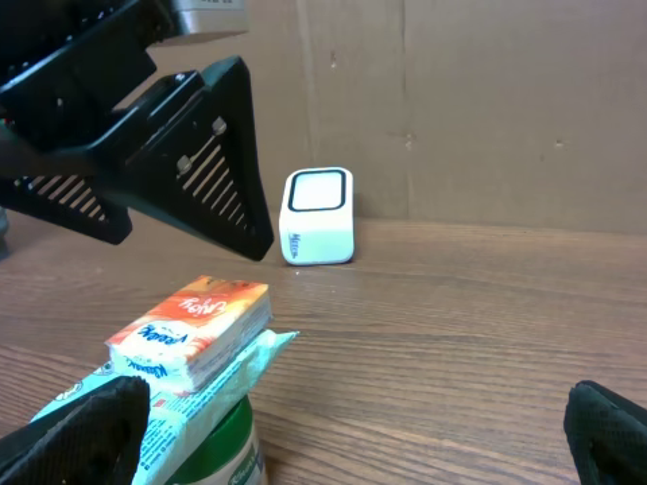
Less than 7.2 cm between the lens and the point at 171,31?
no
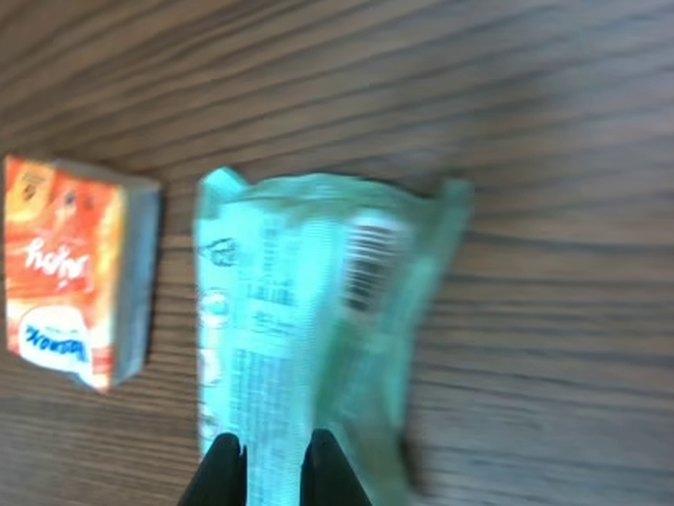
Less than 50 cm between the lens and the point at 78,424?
yes
